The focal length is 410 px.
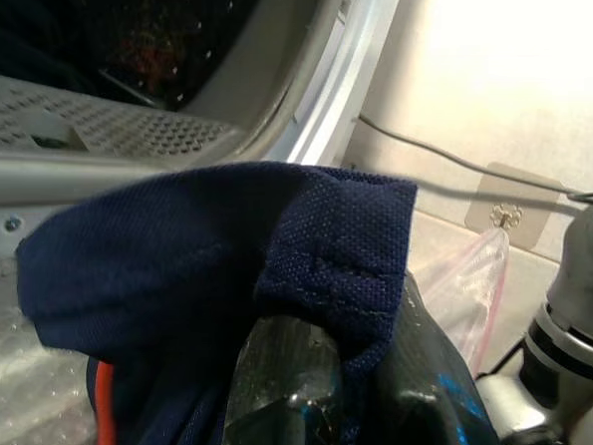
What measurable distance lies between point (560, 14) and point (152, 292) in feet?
1.81

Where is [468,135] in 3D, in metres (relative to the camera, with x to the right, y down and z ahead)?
(0.215, -0.109, 0.503)

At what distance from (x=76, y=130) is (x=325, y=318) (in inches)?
8.00

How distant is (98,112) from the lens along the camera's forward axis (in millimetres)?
240

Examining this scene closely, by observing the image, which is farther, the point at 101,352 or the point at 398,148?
the point at 398,148

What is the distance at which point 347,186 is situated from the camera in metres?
0.07

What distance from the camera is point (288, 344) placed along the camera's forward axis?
6.1 centimetres

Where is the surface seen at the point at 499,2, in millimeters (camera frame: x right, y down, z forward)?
(239, -259, 471)

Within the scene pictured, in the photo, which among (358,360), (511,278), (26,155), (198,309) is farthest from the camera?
(511,278)

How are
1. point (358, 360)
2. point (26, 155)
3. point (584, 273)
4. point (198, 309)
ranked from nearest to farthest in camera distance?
point (358, 360) → point (198, 309) → point (26, 155) → point (584, 273)

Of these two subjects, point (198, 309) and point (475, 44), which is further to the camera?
point (475, 44)

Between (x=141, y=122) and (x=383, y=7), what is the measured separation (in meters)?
0.26

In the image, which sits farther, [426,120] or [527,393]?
[426,120]

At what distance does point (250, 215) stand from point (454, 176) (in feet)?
1.62

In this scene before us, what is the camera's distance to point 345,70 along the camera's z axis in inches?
14.46

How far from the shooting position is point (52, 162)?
185 millimetres

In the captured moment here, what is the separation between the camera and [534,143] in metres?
0.48

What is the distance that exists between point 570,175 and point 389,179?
49.9 cm

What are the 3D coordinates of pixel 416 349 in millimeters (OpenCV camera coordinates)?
(18, 19, 61)

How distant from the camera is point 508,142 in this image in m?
0.49

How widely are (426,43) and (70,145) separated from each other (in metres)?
0.45

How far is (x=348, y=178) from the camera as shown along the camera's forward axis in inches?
2.80

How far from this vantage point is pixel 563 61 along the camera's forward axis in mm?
456
